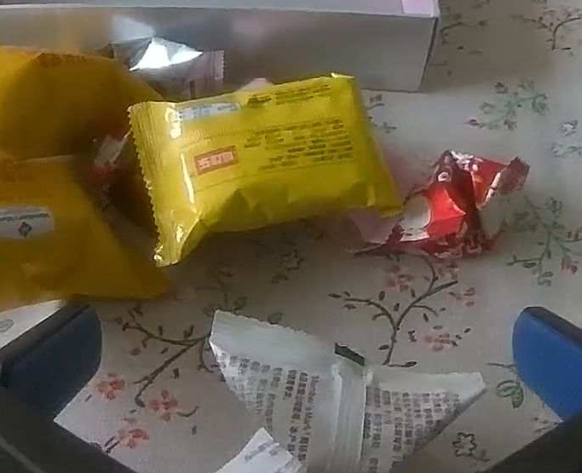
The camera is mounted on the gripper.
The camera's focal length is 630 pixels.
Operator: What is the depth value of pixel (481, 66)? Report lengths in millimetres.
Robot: It's roughly 315 mm from the lens.
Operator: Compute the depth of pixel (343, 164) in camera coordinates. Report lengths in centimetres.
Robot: Roughly 21.7 cm from the viewpoint.
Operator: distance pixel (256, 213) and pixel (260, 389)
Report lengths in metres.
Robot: The distance is about 0.071 m.
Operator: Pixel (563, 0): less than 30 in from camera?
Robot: Yes
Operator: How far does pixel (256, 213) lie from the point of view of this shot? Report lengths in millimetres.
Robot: The camera is 212 mm from pixel (256, 213).
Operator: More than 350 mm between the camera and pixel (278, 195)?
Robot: No
